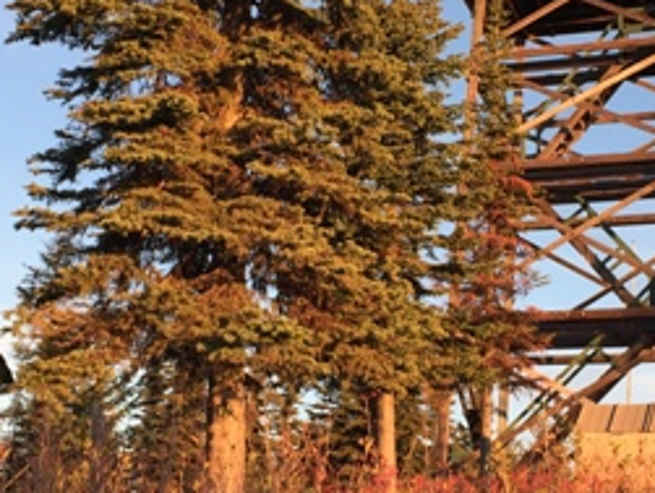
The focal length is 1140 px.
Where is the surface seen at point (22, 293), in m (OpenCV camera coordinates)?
(-3.50, 0.54, 13.35)

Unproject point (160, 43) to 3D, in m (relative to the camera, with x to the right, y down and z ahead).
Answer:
(-1.92, -2.35, 13.37)

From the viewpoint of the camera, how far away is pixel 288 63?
1315 centimetres

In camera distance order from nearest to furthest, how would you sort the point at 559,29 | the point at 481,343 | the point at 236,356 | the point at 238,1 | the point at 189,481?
the point at 189,481, the point at 236,356, the point at 238,1, the point at 481,343, the point at 559,29

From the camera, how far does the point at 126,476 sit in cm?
674

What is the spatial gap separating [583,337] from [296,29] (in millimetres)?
10520

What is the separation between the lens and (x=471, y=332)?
58.6ft

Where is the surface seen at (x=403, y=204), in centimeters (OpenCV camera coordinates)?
(111, -60, 1647)

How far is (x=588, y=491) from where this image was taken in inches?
381

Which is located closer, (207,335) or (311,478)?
(311,478)

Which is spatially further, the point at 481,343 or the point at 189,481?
the point at 481,343

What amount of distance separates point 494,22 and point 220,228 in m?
12.5

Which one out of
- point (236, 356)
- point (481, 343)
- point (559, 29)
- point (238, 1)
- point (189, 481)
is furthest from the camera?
point (559, 29)

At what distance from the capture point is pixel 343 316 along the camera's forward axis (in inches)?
549

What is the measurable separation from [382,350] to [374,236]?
4.78ft

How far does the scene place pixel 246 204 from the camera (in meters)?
13.0

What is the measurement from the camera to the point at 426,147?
57.6ft

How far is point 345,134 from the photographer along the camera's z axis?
14.7 meters

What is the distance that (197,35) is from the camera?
45.3ft

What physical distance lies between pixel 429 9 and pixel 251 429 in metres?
8.24

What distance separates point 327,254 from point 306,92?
238 cm

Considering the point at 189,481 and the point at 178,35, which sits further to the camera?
the point at 178,35

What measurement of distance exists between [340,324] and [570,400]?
7.97 m
